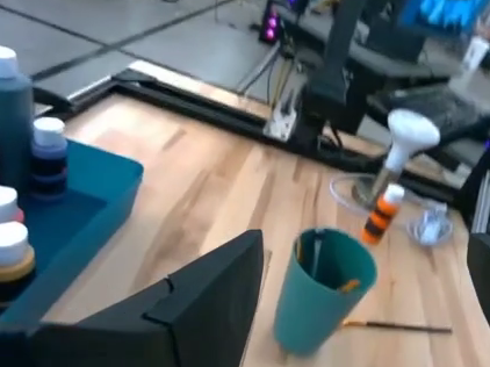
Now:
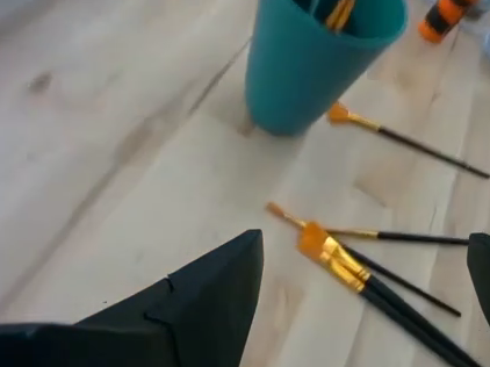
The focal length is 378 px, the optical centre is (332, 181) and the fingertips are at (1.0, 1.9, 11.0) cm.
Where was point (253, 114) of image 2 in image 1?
[283, 346]
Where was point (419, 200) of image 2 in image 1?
out of view
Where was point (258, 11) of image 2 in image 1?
[284, 286]
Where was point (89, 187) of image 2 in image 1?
out of view
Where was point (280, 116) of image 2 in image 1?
[306, 344]
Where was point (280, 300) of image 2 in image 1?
out of view
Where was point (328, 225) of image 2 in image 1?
out of view
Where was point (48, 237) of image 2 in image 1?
out of view
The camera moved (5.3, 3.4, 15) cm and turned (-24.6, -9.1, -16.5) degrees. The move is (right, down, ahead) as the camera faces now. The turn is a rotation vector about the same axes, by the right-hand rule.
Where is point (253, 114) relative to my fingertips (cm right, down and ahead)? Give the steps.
Same point in image 1: (283, 346)
Lens distortion: small
Without the rotation = (283, 346) rotated by (24.6, 9.1, 16.5) degrees = (326, 165)
Parallax in x = 326 − 253 = 73 px
Pixels from centre = 326 − 332 = -6 px
Depth = (focal length × move right − pixels from centre × move ahead) / parallax = (378 × 5.3 − (-6) × 15) / 73 = (2003.4 − (-90)) / 73 = 2093.4 / 73 = 28.7 cm
Right of the camera = (x − centre x) × depth / focal length = (253 − 332) × 28.7 / 378 = -6.0 cm
Down from the camera = (y − centre y) × depth / focal length = (114 − 181) × 28.7 / 378 = -5.1 cm
From the fingertips = (right, down, depth) − fingertips = (-6.0, -5.1, 28.7) − (1.0, 1.9, 11.0) = (-7.0, -7.0, 17.7) cm
Between the fingers? no
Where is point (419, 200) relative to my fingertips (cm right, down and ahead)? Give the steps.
Same point in image 1: out of view, so can't triangulate
Depth by eye ≈ 32.7 cm
Right of the camera = (x − centre x) × depth / focal length = (419 − 332) × 32.7 / 378 = 7.5 cm
Down from the camera = (y − centre y) × depth / focal length = (200 − 181) × 32.7 / 378 = 1.6 cm
From the fingertips = (right, down, depth) − fingertips = (7.5, 1.6, 32.7) − (1.0, 1.9, 11.0) = (6.5, -0.3, 21.7) cm
Between the fingers? no
